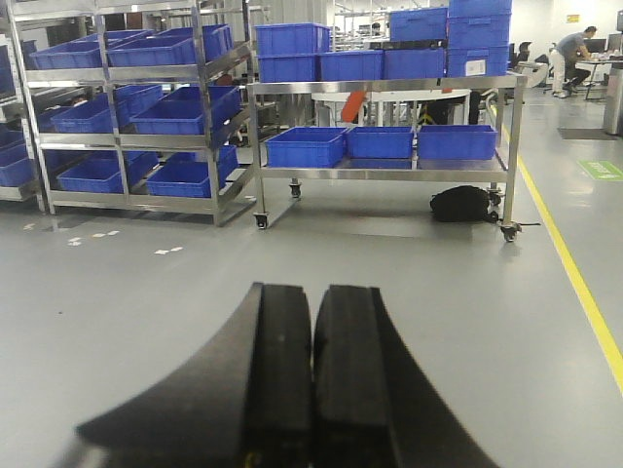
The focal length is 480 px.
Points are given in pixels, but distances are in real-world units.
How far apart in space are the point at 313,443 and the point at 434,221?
2945 mm

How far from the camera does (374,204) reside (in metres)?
3.268

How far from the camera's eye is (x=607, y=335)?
1719 millimetres

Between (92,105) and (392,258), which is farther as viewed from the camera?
(92,105)

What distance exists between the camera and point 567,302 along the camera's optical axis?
1.952 m

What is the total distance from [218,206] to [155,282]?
0.773 metres

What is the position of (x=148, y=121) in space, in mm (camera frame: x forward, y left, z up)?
(2877, 894, 538)

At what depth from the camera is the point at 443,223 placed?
9.382ft

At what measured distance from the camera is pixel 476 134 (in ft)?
9.229

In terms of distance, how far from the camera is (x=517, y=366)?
157.9 centimetres

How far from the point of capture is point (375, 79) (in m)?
2.559

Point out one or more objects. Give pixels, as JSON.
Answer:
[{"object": "seated person", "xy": [573, 58]}]

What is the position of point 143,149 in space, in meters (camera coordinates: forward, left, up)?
(2.967, 0.952, 0.382)

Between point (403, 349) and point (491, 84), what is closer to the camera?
point (403, 349)

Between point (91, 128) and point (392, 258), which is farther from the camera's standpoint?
point (91, 128)

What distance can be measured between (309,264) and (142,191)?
136.7cm

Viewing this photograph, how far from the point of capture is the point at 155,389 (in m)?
0.073

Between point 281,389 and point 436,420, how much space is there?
24 millimetres
